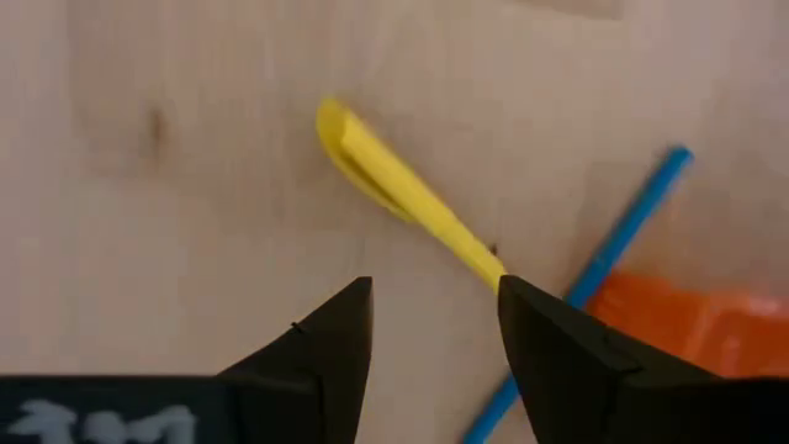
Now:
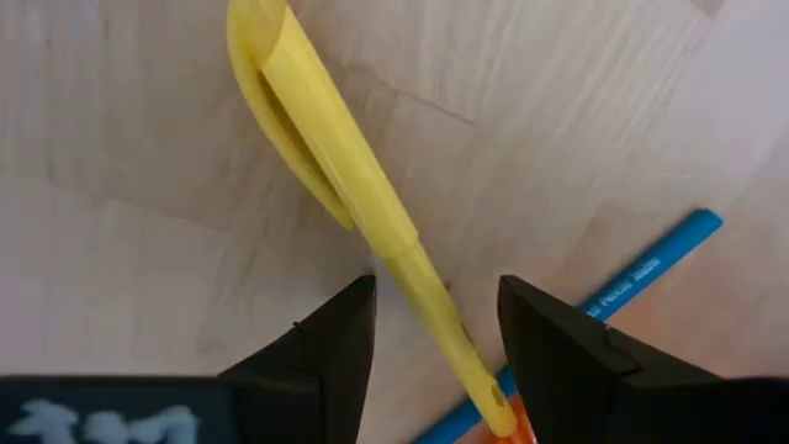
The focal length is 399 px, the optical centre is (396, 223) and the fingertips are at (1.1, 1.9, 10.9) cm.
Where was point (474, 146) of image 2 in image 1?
[482, 139]
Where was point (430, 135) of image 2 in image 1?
[452, 141]
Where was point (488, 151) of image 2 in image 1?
[492, 140]
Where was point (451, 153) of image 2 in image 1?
[470, 150]
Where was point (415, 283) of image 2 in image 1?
[458, 254]
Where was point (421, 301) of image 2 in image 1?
[467, 266]
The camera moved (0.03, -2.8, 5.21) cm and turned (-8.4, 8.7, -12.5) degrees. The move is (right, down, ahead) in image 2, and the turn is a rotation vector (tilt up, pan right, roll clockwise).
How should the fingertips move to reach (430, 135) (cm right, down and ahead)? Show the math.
In image 1: (452, 141)
Lens distortion: small
Corrected for the turn = (452, 141) rotated by (8.4, -8.7, 12.5) degrees = (416, 88)
Shift in y = 88 - 135 = -47 px
Pixels from centre = 88 - 223 = -135 px
Depth = (focal length * move down - pixels from centre * move ahead) / shift = (399 * (-2.8) - (-135) * 5.21) / (-47) = (-1117.2 - (-703.35)) / (-47) = -413.85 / (-47) = 8.8 cm
Right of the camera = (x - centre x) * depth / focal length = (430 - 396) * 8.8 / 399 = 0.7 cm
Down from the camera = (y - centre y) * depth / focal length = (135 - 223) * 8.8 / 399 = -1.9 cm
Offset = (right, down, depth) - fingertips = (0.7, -1.9, 8.8) - (1.1, 1.9, 10.9) = (-0.4, -3.8, -2.1) cm
If I closed now, would that point be between the fingertips? no
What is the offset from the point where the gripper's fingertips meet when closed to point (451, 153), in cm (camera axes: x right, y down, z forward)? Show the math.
In image 1: (470, 150)
Lens distortion: small
Corrected for the turn = (470, 150) rotated by (8.4, -8.7, 12.5) degrees = (431, 102)
Shift in y = 102 - 153 = -51 px
Pixels from centre = 102 - 223 = -121 px
Depth = (focal length * move down - pixels from centre * move ahead) / shift = (399 * (-2.8) - (-121) * 5.21) / (-51) = (-1117.2 - (-630.41)) / (-51) = -486.79 / (-51) = 9.5 cm
Right of the camera = (x - centre x) * depth / focal length = (451 - 396) * 9.5 / 399 = 1.3 cm
Down from the camera = (y - centre y) * depth / focal length = (153 - 223) * 9.5 / 399 = -1.7 cm
Offset = (right, down, depth) - fingertips = (1.3, -1.7, 9.5) - (1.1, 1.9, 10.9) = (0.2, -3.6, -1.4) cm
If I closed now, would that point be between the fingertips? no
